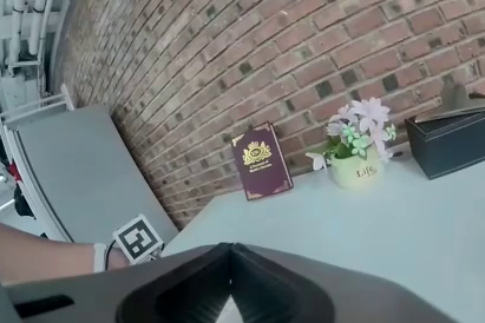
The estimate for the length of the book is 21.3 cm.
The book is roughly 14.8 cm across.
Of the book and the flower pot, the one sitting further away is the book.
